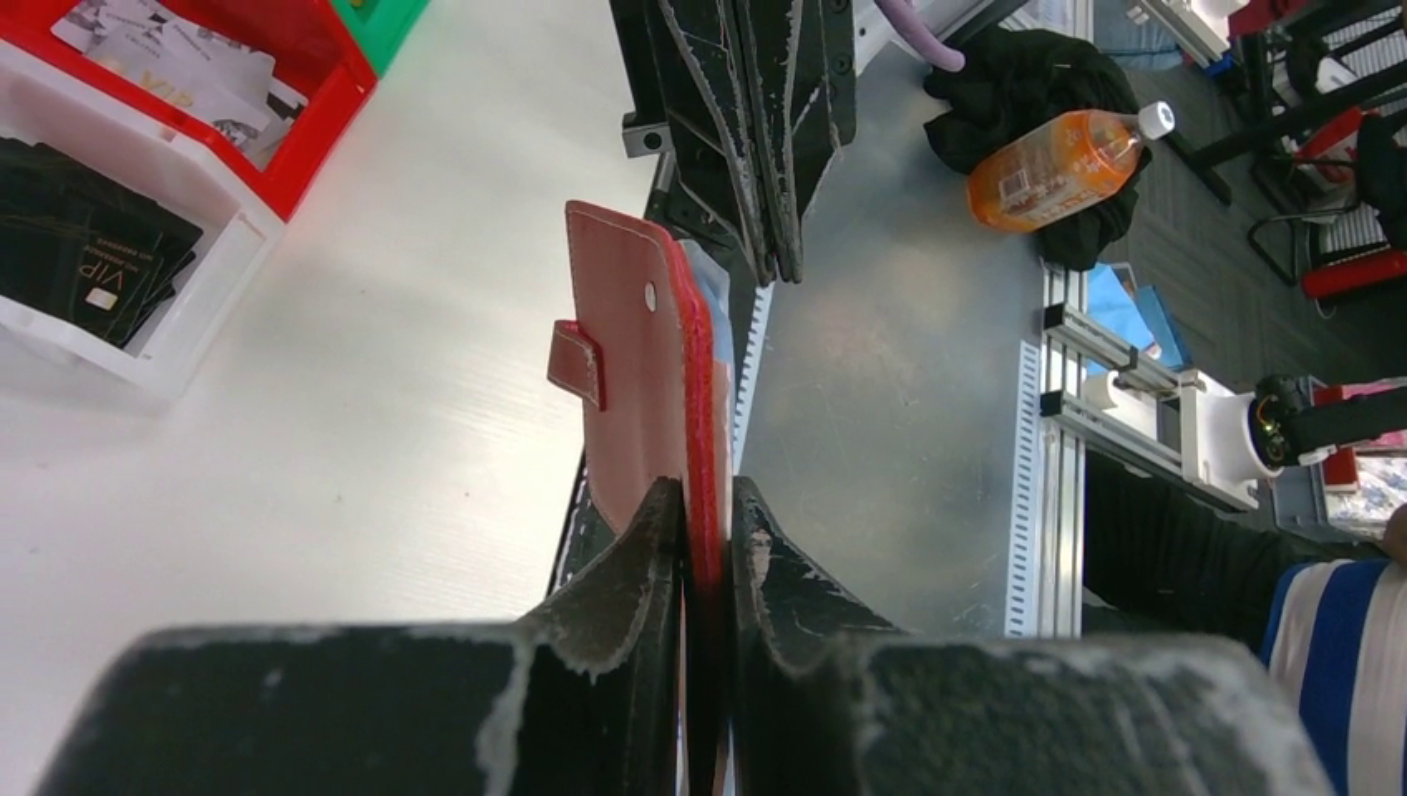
Looking at the box located at 291,37 and the bottle, what sits nearer the lens is the box.
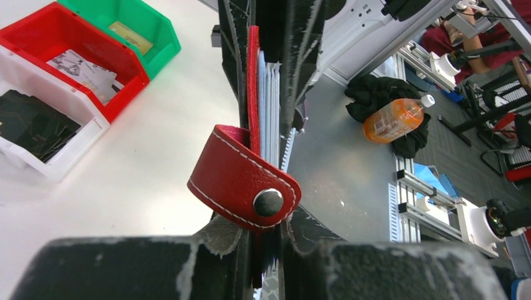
Looking at the orange bottle and the white bin located at 24,78, what sits nearer the lens is the white bin.
